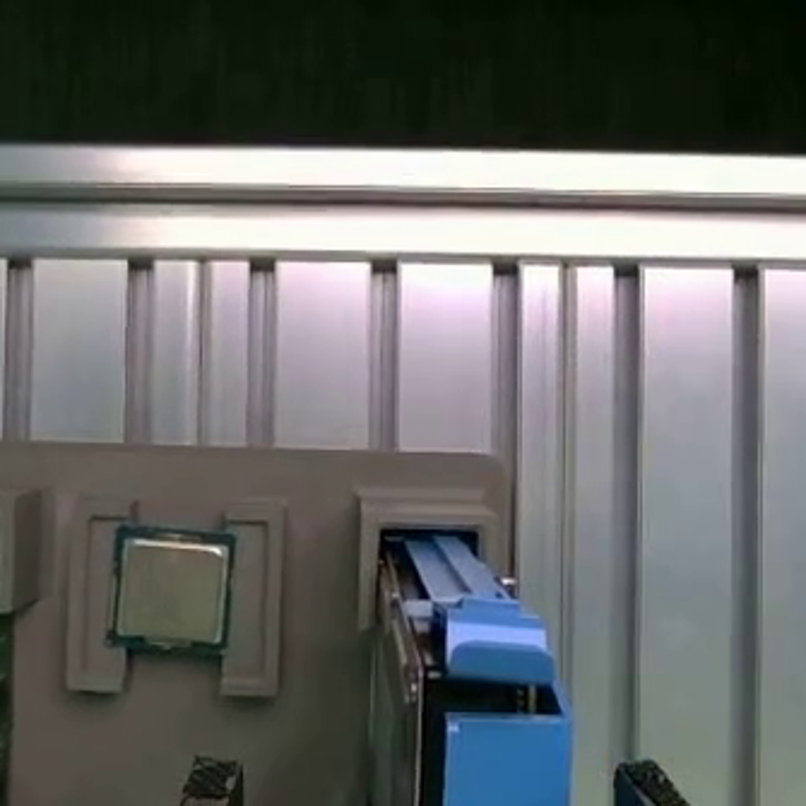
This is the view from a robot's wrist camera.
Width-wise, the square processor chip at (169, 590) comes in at 3.5 cm.
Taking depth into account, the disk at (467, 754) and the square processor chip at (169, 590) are 15.5 cm apart.
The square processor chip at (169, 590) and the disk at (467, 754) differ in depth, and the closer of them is the disk.
